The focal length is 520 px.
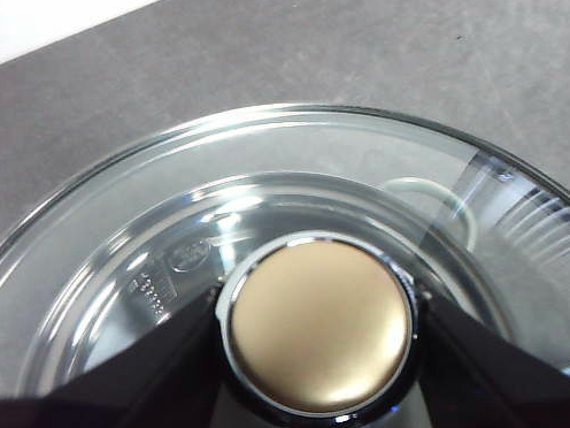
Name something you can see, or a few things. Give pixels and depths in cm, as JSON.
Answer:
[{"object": "lid", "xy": [116, 227], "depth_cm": 18.9}]

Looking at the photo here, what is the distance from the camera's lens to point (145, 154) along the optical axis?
0.20m

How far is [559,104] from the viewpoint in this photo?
534 millimetres

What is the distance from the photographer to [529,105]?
53.5cm

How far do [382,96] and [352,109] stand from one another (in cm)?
36.3

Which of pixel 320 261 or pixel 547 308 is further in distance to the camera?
pixel 547 308

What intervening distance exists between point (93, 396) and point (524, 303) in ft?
0.51

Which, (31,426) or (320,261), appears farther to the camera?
(320,261)

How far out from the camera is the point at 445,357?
10.5 cm

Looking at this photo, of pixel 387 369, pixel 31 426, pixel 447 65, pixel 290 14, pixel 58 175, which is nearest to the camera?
pixel 31 426

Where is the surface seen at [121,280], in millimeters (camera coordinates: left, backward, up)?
(56, -185, -23)

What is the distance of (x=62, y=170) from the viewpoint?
1.660 feet

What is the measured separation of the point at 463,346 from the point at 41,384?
0.14 meters

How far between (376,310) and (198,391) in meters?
0.04

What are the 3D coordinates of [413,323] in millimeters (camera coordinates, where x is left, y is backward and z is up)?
(-26, -106, -22)

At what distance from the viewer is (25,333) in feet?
0.57

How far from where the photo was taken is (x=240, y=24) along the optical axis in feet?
2.06

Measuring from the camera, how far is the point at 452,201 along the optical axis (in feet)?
0.63
